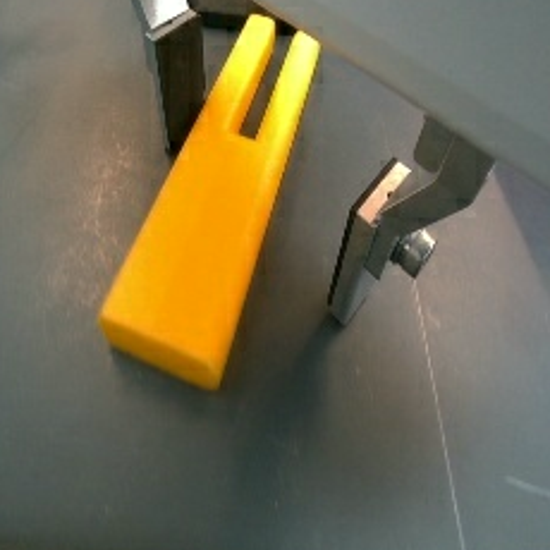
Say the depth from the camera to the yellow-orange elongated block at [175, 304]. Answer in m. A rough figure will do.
~0.11m
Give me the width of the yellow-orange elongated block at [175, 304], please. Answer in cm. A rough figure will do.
~4cm
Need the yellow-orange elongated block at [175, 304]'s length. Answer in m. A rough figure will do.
~0.15m
